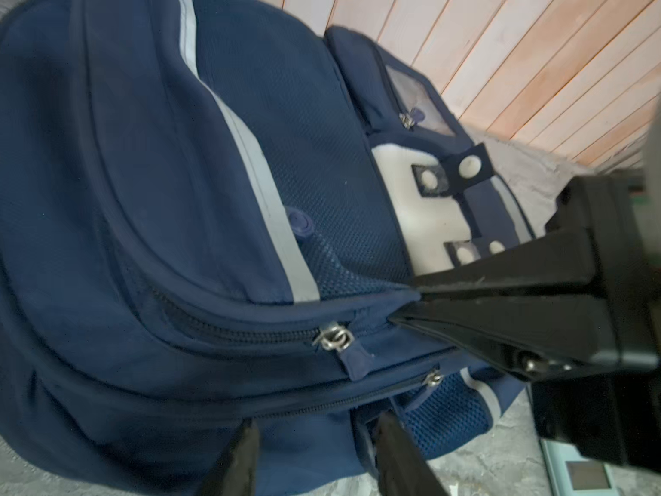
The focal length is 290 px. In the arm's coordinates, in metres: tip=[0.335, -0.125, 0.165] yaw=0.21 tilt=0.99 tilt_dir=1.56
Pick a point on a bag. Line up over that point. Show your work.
Bag: at (201, 179)
Spot straight below the gripper: (287, 430)
Error right in the picture ≈ -0.048 m
Error up in the picture ≈ 0.079 m
Picture right, in the arm's axes = (cos(yaw), sin(yaw)) = (cos(0.21), sin(0.21)) = (0.978, 0.208)
Picture up, in the arm's axes = (-sin(yaw), cos(yaw)) = (-0.208, 0.978)
Move = error right × picture right + error up × picture up = -0.048 × (0.978, 0.208) + 0.079 × (-0.208, 0.978) = (-0.063, 0.067) m
New position = tip + move = (0.335, -0.125) + (-0.063, 0.067) = (0.272, -0.058) m
Length of the move = √((-0.063)² + 0.067²) = 0.092 m
Lined up to begin with (within 0.02 m)? 0.092 ≥ 0.02, so no
